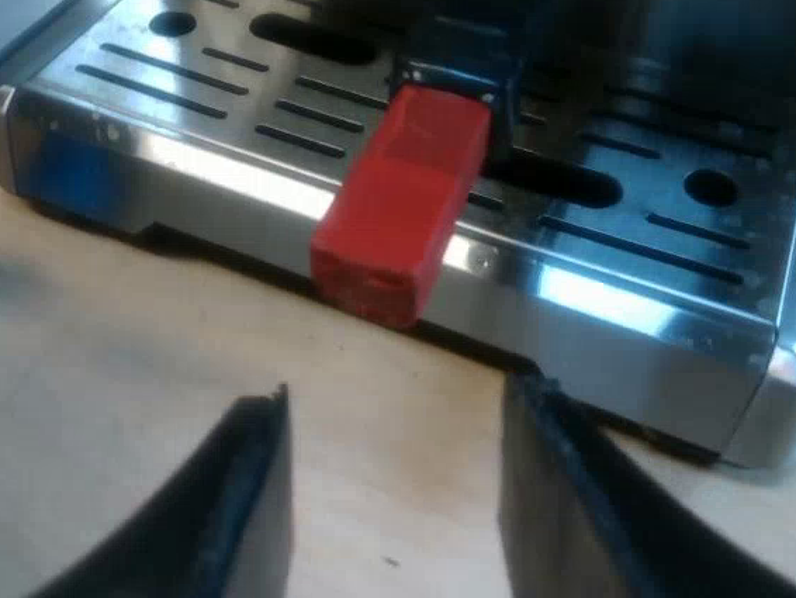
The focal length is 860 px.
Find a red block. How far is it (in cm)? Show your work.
Pixel: (383, 235)
Opposite edges: (346, 179), (453, 222)
Size in the image = √((453 - 346)² + (222 - 179)²) = 115 px
True size ≈ 2.3 cm
Distance from the camera = focal length × true size / size in the image = 860 × 2.3 / 115 = 17.2 cm
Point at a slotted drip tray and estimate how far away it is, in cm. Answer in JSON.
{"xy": [649, 175], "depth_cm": 31.0}
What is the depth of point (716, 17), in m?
0.32
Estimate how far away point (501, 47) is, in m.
0.20
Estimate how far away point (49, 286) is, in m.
0.35
